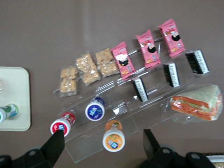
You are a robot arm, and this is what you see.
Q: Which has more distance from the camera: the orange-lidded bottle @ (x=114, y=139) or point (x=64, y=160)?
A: point (x=64, y=160)
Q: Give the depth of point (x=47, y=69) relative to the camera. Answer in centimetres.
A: approx. 54.2 centimetres
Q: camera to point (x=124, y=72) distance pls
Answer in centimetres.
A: approx. 48.3 centimetres
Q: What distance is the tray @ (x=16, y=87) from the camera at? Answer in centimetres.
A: approx. 54.7 centimetres
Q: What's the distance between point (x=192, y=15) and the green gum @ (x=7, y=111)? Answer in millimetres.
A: approx. 805 millimetres
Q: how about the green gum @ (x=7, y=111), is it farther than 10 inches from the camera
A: yes
